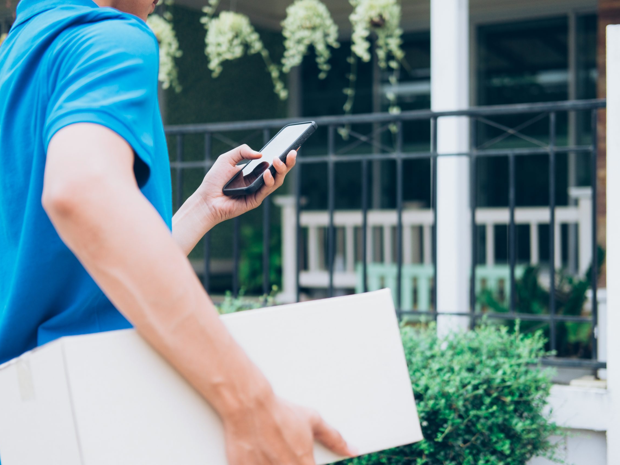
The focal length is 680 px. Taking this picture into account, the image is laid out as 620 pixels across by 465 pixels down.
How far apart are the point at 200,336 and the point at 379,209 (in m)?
7.02

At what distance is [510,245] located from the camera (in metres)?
3.32

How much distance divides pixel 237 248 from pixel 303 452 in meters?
3.37

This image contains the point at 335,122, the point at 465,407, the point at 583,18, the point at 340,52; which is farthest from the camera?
the point at 340,52

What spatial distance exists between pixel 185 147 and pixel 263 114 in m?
1.37

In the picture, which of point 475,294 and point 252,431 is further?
point 475,294

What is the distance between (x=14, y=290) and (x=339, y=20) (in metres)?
7.04

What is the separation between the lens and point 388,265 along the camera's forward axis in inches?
219

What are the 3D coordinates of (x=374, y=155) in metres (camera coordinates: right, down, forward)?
(0.34, -0.41, 3.61)

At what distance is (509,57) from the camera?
7021 millimetres

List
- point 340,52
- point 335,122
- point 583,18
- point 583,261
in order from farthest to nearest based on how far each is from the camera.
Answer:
1. point 340,52
2. point 583,18
3. point 583,261
4. point 335,122

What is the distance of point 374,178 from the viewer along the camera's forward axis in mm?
7681

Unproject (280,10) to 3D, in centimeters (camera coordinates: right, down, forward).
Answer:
(-32, -239, 736)

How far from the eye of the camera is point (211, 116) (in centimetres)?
750

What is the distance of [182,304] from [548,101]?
22.1 ft

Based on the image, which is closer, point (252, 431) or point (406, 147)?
point (252, 431)

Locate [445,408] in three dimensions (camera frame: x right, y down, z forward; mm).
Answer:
(512, 665, 2563)

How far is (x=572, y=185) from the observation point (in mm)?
6627

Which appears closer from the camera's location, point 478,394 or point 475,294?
point 478,394

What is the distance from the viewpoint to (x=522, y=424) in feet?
8.40

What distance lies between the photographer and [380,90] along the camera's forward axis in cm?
769

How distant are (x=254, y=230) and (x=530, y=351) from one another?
4331 millimetres

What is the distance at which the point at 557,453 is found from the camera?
2883 millimetres
